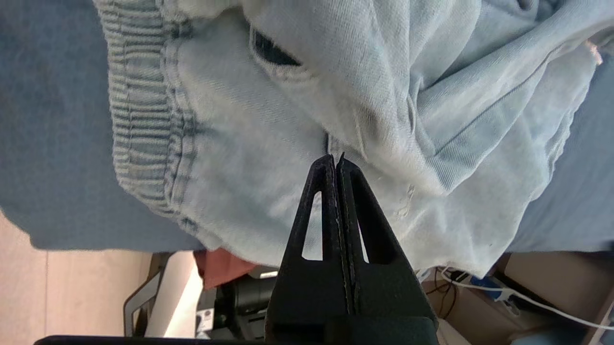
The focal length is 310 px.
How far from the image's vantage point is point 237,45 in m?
0.178

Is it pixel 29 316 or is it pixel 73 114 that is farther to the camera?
pixel 29 316

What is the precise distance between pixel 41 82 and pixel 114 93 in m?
0.062

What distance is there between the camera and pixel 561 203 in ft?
1.637

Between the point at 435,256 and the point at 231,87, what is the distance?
0.280 meters

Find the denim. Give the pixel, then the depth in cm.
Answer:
(240, 143), 19.9 cm

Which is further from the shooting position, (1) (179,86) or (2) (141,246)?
(2) (141,246)

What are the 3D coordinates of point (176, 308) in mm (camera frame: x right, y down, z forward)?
(-277, 291, 674)

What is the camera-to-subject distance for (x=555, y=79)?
12.46 inches

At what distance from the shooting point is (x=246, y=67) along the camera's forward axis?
17.9cm

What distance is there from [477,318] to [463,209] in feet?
4.650

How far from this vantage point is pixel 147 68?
0.183 meters

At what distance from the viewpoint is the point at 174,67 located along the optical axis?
7.04 inches

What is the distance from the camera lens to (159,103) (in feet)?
0.618

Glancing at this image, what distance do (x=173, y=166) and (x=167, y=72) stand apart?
5.6cm

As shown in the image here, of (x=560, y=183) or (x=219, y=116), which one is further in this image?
(x=560, y=183)

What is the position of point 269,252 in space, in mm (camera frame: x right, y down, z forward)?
(-26, 57, 229)

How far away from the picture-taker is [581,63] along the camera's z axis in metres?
0.314
